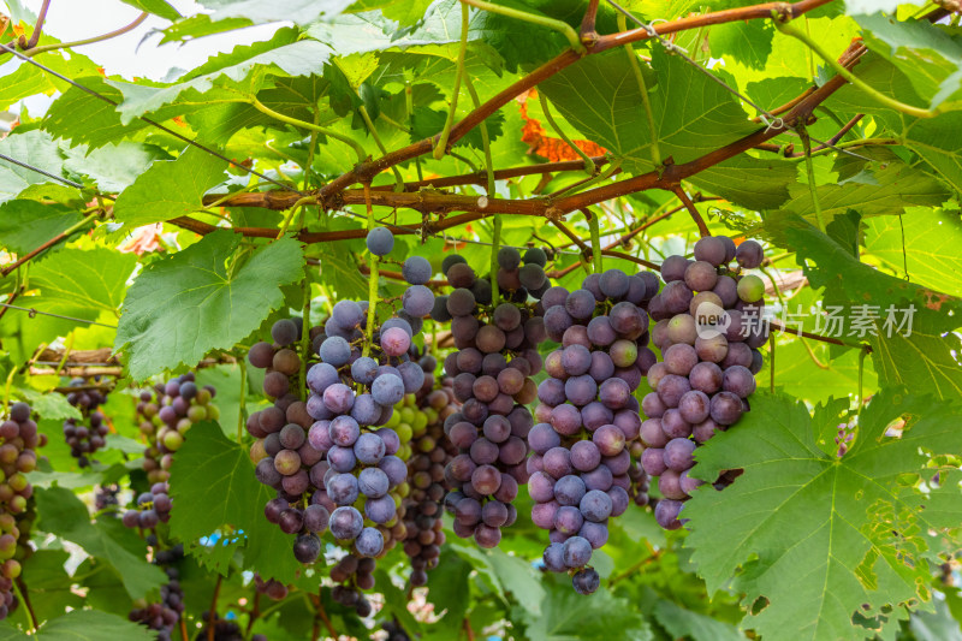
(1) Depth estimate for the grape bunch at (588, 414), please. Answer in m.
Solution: 0.699 meters
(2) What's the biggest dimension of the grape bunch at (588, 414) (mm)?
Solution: 195 millimeters
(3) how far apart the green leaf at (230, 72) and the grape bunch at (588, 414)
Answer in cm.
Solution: 29.3 centimeters
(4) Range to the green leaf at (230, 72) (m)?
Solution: 0.684 meters
